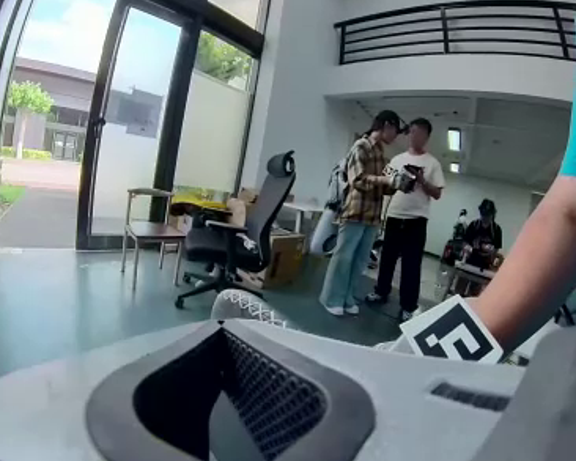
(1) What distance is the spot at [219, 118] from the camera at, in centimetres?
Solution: 233.2 centimetres.
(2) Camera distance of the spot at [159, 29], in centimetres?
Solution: 150.3 centimetres.
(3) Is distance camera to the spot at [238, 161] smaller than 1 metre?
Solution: No.
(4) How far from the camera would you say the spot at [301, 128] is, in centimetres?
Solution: 294.0 centimetres.
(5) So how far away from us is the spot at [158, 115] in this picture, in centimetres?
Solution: 178.5 centimetres.
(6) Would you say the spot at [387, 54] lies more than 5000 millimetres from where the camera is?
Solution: No.
